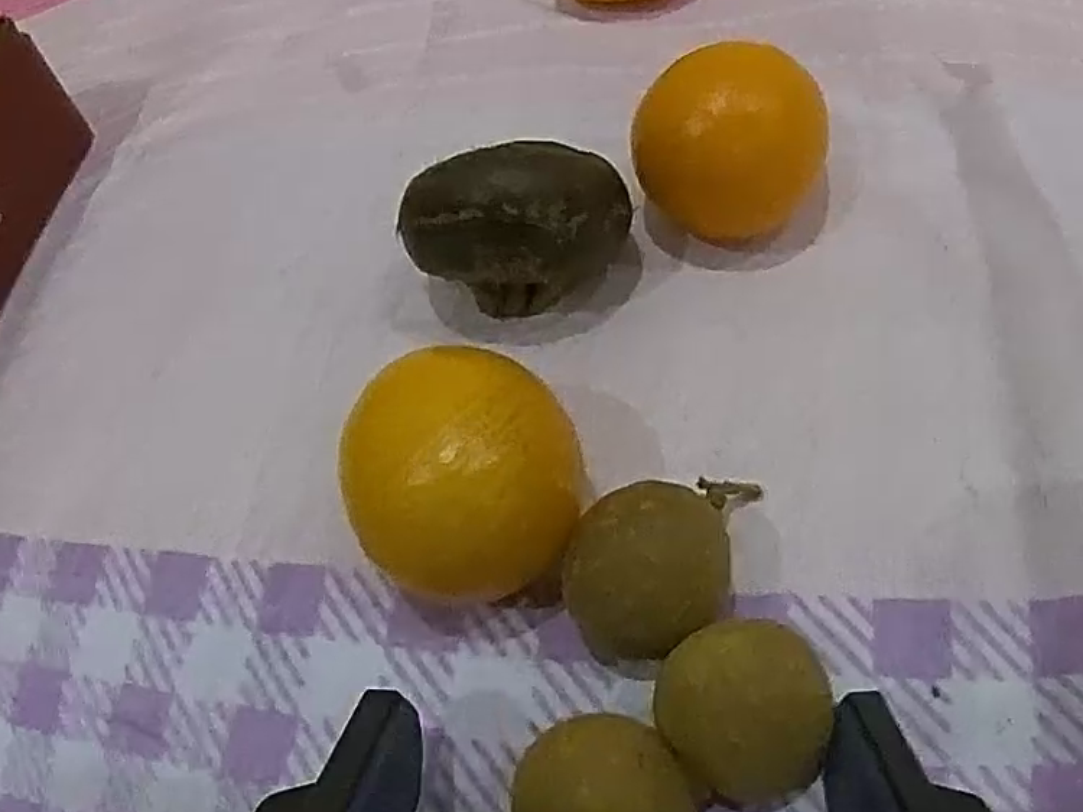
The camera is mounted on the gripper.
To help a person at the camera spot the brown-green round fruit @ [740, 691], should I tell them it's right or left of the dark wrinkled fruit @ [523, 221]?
Right.
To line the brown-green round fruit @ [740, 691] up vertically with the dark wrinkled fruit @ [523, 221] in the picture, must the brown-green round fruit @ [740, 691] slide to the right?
No.
